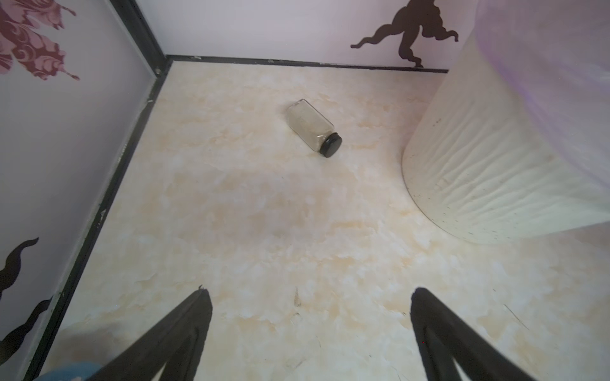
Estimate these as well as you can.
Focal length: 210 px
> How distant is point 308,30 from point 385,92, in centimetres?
Roughly 21.4 centimetres in a straight line.
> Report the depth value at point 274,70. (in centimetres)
I'd say 47.9 centimetres.
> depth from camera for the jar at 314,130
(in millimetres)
That's 360 millimetres.
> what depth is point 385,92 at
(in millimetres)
Maybe 465 millimetres.
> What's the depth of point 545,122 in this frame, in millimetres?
Approximately 158 millimetres.
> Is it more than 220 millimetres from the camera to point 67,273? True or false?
true
